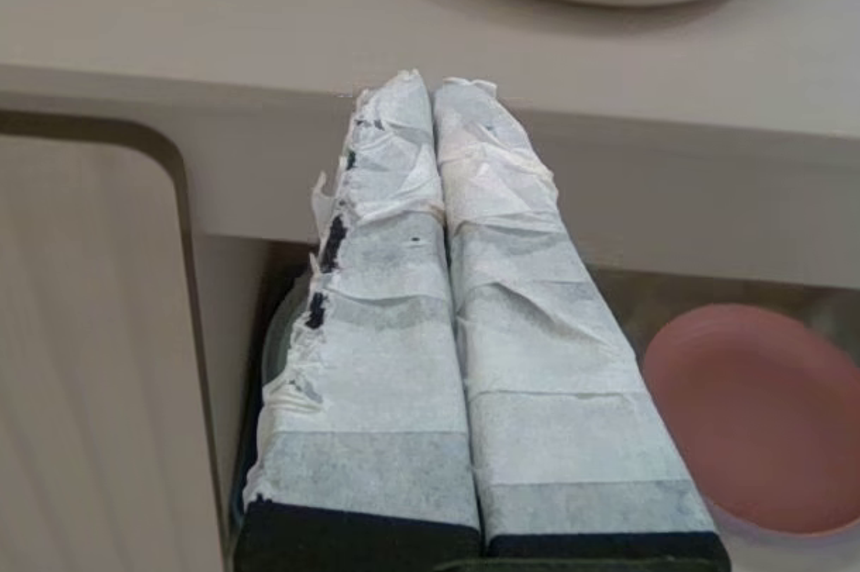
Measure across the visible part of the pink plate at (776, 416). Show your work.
Real size ≈ 18.8 cm
Edge pixels: (719, 305), (835, 532)
Size in the image = √((835 - 719)² + (532 - 305)²) = 255 px
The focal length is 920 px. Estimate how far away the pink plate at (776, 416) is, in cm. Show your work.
Depth = focal length · real size / size in the image = 920 · 18.8 / 255 = 67.8 cm
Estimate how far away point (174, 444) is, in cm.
52.7
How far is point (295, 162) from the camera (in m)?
0.376
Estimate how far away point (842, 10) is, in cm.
41.0
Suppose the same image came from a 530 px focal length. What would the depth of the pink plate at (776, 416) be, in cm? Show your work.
Depth = focal length · real size / size in the image = 530 · 18.8 / 255 = 39.1 cm
